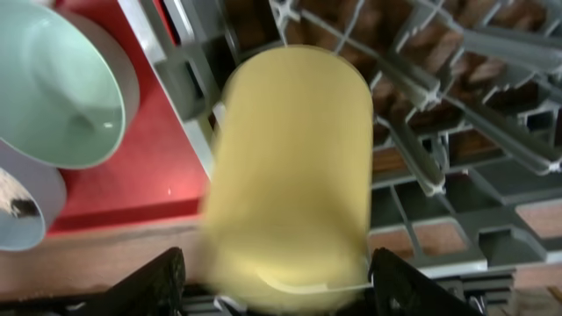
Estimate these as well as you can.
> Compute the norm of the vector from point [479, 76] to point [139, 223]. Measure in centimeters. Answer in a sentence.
The distance from point [479, 76] to point [139, 223] is 32.6 centimeters.
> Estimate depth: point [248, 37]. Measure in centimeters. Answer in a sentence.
From the viewpoint of this photo, point [248, 37] is 20.1 centimeters away.
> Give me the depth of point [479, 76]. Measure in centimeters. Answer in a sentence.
From where the picture was taken, point [479, 76] is about 20.1 centimeters away.
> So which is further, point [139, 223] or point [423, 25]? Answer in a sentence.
In this photo, of point [139, 223] and point [423, 25], the more distant one is point [139, 223].
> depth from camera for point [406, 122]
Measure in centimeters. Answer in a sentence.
From the lens, point [406, 122] is about 21.2 centimeters away.
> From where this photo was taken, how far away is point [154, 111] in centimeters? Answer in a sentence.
The camera sees point [154, 111] at a depth of 24.0 centimeters.
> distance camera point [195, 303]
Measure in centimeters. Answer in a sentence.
The z-distance from the camera to point [195, 303] is 34.0 centimeters.
